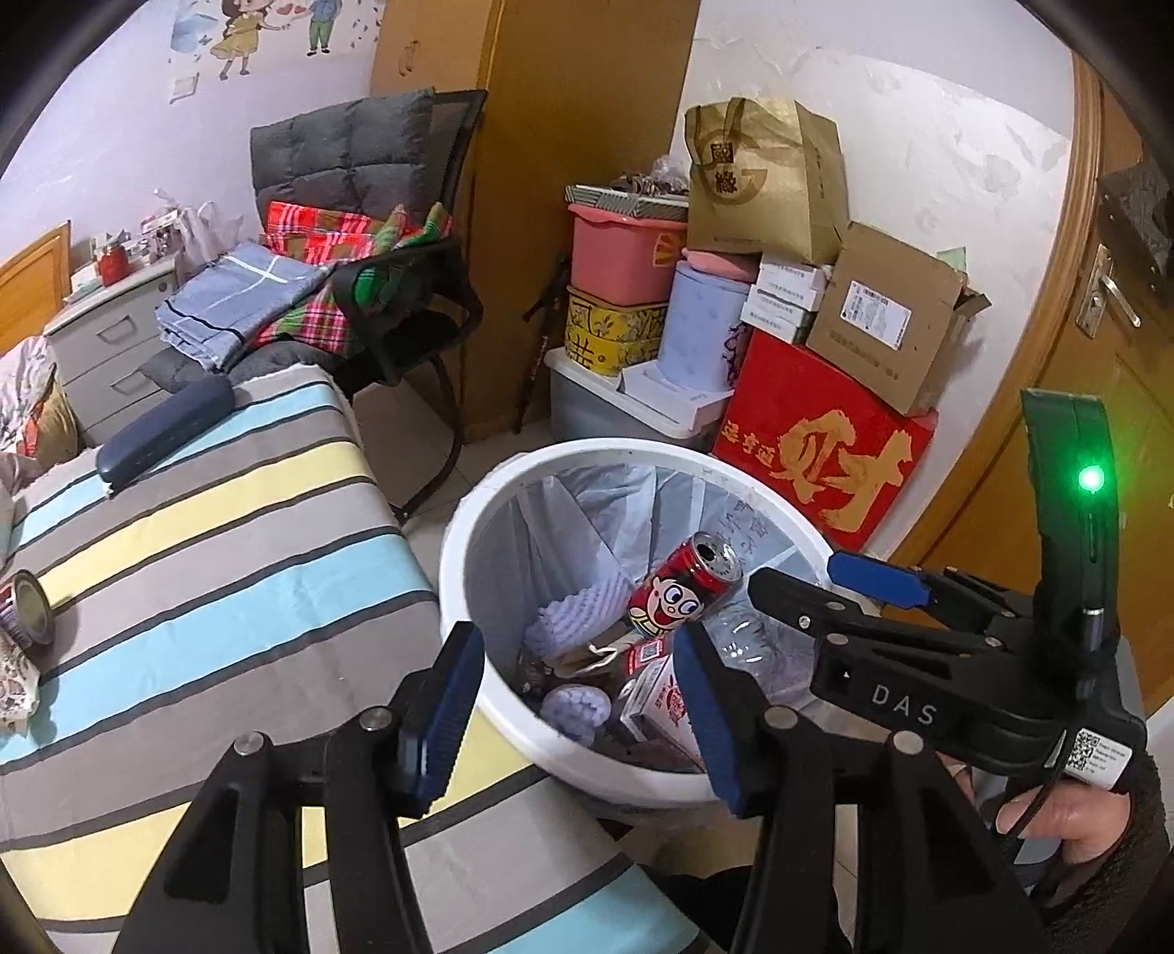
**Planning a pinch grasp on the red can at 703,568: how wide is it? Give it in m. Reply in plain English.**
For the red can at 703,568, the width is 0.044 metres.

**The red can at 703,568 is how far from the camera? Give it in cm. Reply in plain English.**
The distance between the lens and the red can at 703,568 is 29.4 centimetres.

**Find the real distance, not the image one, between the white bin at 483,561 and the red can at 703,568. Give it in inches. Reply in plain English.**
Straight-line distance, the white bin at 483,561 to the red can at 703,568: 5.8 inches.

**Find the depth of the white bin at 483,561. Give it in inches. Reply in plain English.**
In this image, the depth of the white bin at 483,561 is roughly 9.2 inches.

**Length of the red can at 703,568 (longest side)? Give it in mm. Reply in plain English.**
At full length, the red can at 703,568 measures close to 94 millimetres.

